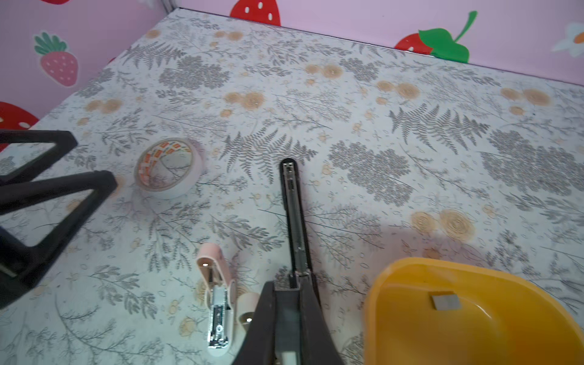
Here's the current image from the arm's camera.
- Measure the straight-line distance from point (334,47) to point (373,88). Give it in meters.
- It's about 0.144 m.
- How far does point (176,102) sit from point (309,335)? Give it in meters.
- Looks like 0.444 m.
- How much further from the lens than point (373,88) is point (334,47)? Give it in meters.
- 0.066 m, approximately.
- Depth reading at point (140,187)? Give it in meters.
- The depth is 0.288 m.
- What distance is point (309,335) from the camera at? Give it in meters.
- Its depth is about 0.064 m.
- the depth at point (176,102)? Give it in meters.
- Maybe 0.400 m.
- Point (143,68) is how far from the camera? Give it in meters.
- Approximately 0.457 m.
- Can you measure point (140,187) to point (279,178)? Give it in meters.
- Looks like 0.197 m.
